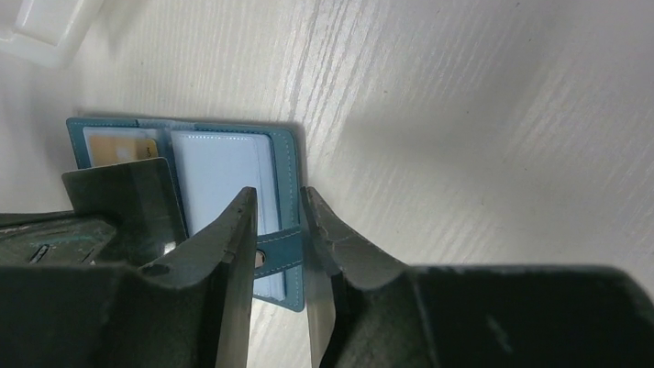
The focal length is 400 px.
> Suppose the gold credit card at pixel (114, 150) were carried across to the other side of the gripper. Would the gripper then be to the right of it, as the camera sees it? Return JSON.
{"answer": "no"}
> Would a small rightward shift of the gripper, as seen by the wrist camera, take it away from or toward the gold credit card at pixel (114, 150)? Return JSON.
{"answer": "away from"}
